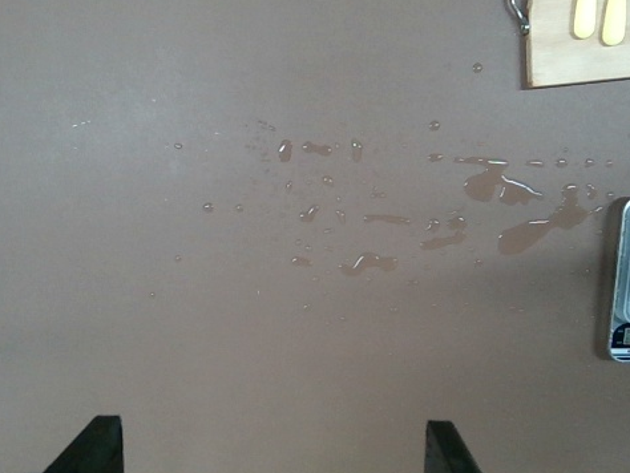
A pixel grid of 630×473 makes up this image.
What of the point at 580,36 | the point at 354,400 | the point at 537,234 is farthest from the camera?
the point at 354,400

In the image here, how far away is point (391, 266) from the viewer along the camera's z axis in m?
0.631

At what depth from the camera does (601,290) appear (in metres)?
0.632

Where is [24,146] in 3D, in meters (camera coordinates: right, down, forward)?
(-0.349, -0.107, 0.614)

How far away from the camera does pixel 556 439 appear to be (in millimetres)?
667

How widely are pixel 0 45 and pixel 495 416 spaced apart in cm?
75.5

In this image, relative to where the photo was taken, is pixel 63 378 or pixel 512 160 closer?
pixel 512 160

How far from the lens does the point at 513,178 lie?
2.006 ft

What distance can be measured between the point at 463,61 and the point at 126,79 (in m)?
0.386

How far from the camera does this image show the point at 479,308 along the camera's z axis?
0.639 meters

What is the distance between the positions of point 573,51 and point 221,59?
391 mm

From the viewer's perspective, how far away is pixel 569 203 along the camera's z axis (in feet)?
2.019

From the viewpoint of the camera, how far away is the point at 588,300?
0.635m

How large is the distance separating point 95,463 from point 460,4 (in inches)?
23.32

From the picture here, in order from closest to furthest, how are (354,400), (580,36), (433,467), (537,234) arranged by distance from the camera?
(433,467) < (580,36) < (537,234) < (354,400)

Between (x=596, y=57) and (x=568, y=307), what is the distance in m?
0.291

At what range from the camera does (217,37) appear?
1.934ft

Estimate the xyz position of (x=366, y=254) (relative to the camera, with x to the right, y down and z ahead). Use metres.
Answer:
(0.062, 0.022, 0.630)

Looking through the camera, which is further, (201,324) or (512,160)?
(201,324)

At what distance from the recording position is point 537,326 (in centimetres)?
64.1

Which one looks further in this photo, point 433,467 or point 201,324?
point 201,324

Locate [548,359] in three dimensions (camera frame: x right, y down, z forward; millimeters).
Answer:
(295, 156, 648)

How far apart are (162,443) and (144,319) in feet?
0.574
